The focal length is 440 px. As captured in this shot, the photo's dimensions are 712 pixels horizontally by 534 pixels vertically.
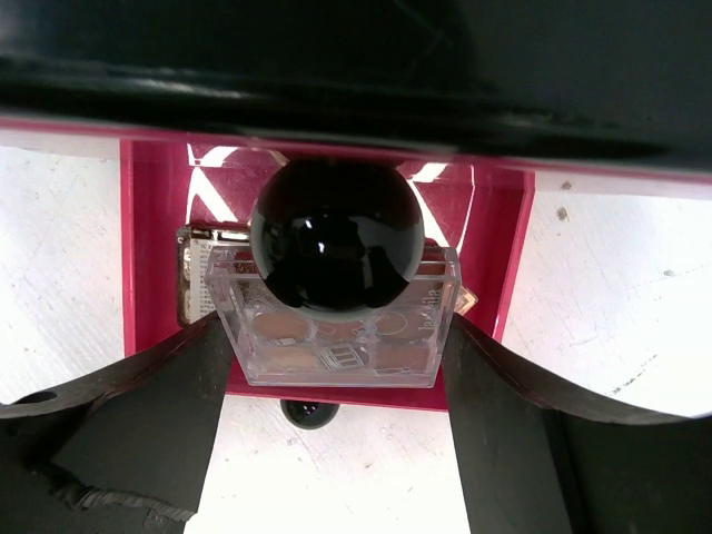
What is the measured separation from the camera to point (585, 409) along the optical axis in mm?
65

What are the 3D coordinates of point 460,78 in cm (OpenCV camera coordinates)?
(1.0, -1.9, 4.2)

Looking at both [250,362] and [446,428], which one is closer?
[446,428]

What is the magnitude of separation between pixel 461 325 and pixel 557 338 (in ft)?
0.499

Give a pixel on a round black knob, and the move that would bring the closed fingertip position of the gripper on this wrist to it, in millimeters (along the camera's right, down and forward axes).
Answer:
(336, 234), offset (3, -23, -81)

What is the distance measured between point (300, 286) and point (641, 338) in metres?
0.252

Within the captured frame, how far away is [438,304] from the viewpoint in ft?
0.389

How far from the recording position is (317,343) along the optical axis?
0.128m

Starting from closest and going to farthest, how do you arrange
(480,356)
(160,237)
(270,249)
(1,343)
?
(270,249)
(480,356)
(160,237)
(1,343)

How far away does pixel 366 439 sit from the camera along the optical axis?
9.95 inches

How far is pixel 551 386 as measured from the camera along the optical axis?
79mm

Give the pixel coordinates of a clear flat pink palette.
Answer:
(335, 327)

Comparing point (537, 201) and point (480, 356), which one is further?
point (537, 201)

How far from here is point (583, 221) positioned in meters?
0.235

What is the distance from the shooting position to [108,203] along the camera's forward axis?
21.9cm

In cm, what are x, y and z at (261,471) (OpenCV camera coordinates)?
(-5.5, 11.5, 25.2)

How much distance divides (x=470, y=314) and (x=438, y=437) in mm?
137

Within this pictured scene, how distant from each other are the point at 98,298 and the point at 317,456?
14.9 centimetres

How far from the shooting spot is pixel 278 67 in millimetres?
42
